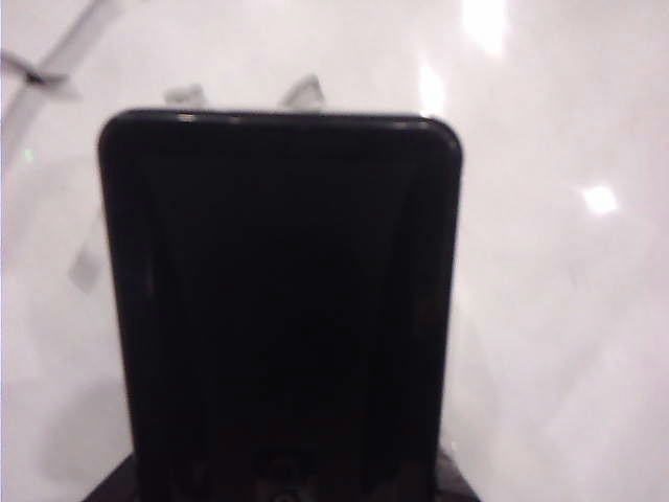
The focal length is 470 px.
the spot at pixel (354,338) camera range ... 7 centimetres.
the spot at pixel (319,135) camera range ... 6 centimetres.
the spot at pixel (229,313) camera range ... 7 centimetres.
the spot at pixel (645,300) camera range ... 14 centimetres.
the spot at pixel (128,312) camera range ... 7 centimetres.
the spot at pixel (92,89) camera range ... 14 centimetres.
